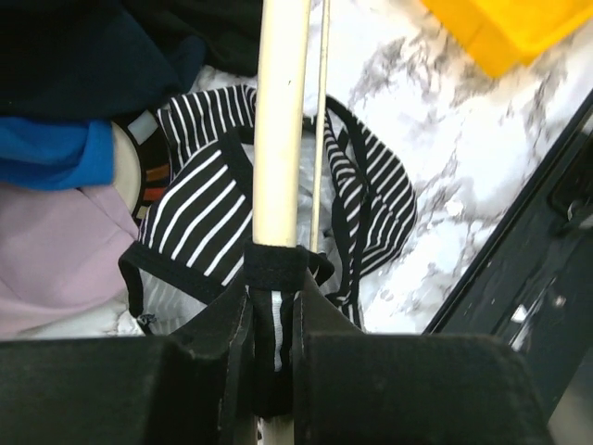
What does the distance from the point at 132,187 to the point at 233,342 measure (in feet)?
0.996

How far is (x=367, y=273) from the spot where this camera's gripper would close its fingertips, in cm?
17.9

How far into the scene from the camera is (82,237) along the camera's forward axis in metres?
0.315

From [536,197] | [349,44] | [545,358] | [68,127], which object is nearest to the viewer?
[68,127]

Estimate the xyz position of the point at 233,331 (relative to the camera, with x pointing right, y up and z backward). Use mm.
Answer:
(-15, -23, -81)

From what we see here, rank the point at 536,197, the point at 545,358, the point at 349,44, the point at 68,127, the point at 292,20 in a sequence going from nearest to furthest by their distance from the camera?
the point at 292,20
the point at 68,127
the point at 545,358
the point at 536,197
the point at 349,44

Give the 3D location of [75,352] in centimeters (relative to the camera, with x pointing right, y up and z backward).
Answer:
(-2.1, -1.2, -3.3)

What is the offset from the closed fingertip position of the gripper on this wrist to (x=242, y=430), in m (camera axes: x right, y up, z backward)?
(-0.006, -0.026, 0.069)

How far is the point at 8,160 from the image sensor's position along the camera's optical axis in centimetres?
29.2

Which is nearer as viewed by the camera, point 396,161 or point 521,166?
point 396,161

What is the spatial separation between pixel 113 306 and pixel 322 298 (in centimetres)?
28.2

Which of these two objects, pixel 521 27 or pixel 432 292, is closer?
pixel 432 292

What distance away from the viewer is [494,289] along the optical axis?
35.6cm

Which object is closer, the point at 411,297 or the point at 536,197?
the point at 411,297

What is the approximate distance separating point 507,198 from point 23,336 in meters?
0.477

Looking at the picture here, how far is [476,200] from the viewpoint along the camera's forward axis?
37.7cm

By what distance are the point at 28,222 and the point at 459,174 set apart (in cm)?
41.7

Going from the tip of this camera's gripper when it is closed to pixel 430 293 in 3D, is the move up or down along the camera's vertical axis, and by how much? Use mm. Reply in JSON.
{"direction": "down", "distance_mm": 45}

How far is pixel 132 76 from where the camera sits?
31.3 centimetres

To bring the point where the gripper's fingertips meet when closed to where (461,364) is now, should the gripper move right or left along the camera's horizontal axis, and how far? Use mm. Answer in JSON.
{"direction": "right", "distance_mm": 21}

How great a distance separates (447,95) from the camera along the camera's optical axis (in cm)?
40.5

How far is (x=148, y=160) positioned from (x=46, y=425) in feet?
1.104

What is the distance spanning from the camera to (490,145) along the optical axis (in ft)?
1.294

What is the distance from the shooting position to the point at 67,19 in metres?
0.295

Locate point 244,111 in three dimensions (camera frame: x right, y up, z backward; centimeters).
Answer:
(-5.3, 11.1, -35.0)

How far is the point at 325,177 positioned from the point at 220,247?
14.0cm

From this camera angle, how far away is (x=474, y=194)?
0.378 metres
